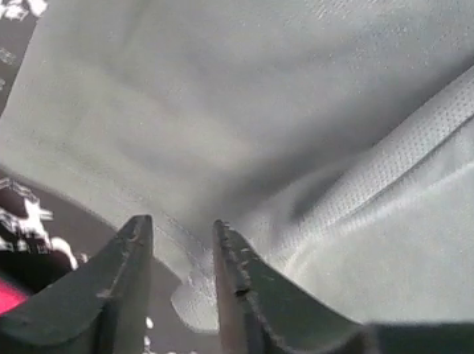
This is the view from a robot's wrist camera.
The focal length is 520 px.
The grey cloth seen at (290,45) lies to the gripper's right.
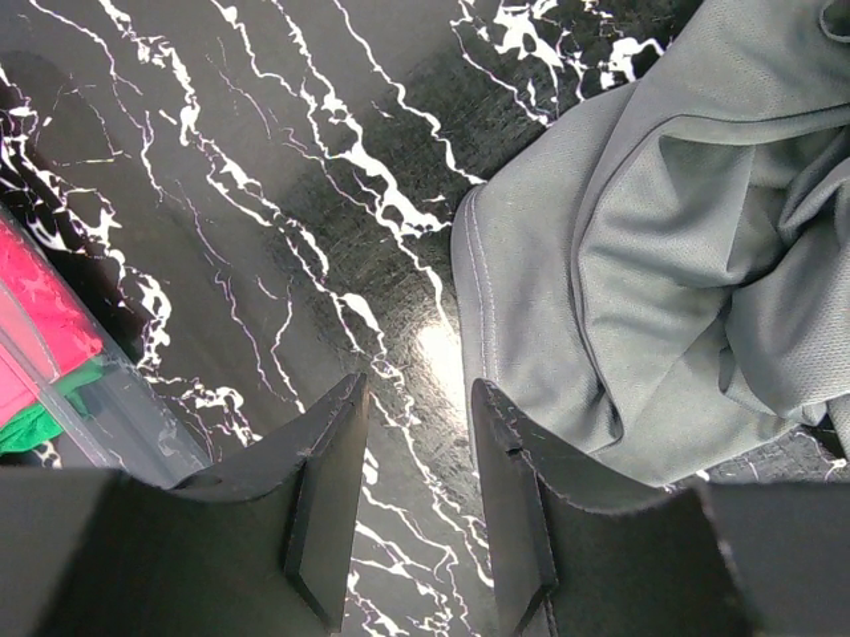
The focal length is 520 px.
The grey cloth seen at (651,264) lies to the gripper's right.
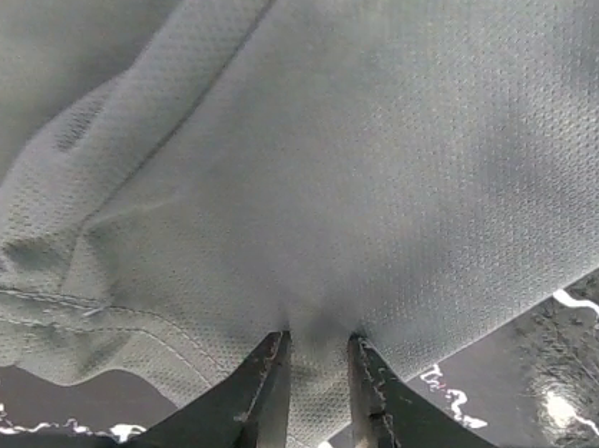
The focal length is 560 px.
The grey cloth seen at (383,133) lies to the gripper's right.
